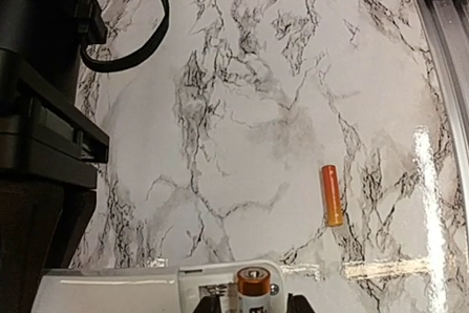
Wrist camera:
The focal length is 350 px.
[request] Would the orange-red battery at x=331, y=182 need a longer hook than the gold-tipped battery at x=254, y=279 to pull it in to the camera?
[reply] yes
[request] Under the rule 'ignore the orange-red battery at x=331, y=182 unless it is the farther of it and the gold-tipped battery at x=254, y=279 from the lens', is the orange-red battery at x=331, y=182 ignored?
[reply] no
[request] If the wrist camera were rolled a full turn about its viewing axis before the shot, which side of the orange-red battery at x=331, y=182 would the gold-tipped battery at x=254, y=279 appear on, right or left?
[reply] left
